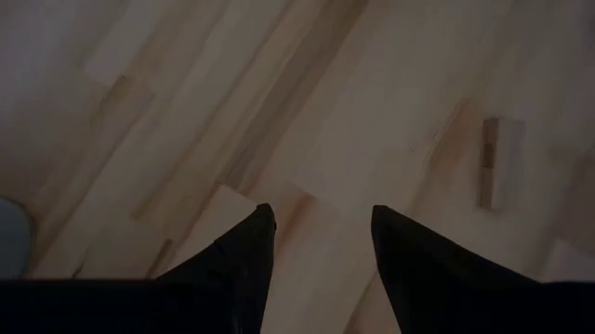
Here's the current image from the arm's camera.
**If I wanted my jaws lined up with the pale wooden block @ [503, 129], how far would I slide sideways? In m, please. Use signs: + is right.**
0.155

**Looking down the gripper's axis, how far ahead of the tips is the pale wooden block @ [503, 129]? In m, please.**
0.143

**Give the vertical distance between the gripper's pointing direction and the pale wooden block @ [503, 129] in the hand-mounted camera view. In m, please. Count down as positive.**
-0.004

